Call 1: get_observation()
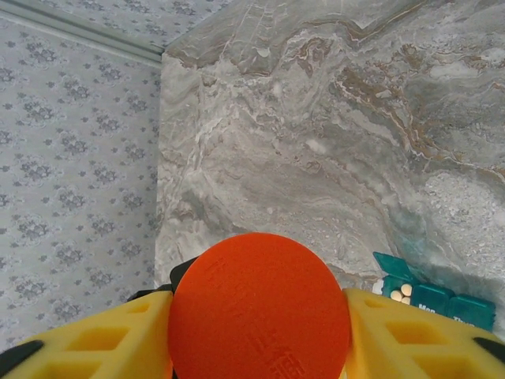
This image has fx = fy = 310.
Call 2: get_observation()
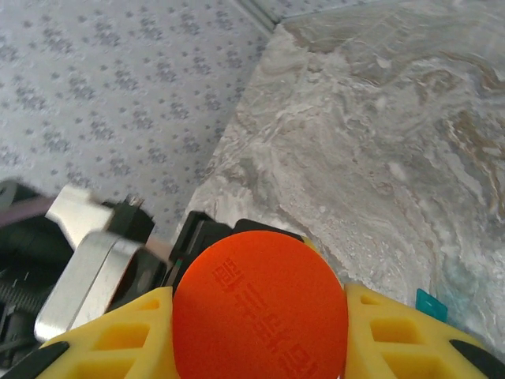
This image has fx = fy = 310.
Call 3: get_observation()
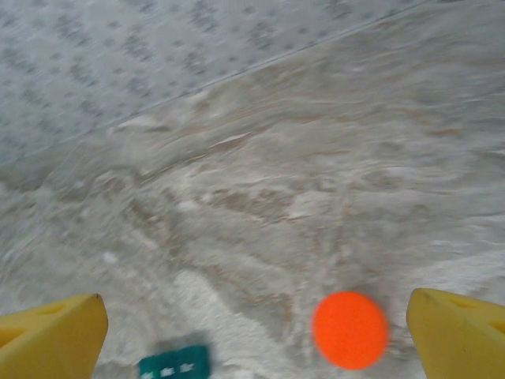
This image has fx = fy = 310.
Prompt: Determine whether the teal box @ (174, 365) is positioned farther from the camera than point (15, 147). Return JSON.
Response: {"estimate": false}

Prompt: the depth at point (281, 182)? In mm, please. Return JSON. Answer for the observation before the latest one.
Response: {"estimate_mm": 528}

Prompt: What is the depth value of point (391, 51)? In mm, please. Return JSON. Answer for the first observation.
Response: {"estimate_mm": 320}

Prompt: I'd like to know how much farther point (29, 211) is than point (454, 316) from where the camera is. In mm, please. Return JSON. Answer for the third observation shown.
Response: {"estimate_mm": 533}

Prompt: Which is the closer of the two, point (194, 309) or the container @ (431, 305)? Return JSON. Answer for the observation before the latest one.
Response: {"estimate": "point (194, 309)"}

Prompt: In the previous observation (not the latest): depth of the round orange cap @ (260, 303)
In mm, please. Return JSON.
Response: {"estimate_mm": 76}

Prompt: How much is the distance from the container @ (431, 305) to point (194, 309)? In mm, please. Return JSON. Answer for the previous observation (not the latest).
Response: {"estimate_mm": 267}

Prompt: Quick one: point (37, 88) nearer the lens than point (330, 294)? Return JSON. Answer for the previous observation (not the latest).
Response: {"estimate": false}

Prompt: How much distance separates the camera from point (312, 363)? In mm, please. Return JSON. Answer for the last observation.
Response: {"estimate_mm": 311}

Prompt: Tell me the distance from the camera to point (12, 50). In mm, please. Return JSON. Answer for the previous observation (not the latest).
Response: {"estimate_mm": 525}

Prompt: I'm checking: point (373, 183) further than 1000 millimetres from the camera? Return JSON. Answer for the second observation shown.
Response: {"estimate": false}

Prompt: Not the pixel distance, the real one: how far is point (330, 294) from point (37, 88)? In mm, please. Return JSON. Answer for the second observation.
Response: {"estimate_mm": 672}

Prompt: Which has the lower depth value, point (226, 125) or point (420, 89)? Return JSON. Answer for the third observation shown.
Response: {"estimate": "point (420, 89)"}

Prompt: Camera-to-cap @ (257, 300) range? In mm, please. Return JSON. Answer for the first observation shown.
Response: {"estimate_mm": 82}

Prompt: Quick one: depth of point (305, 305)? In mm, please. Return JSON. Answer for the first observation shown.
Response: {"estimate_mm": 81}

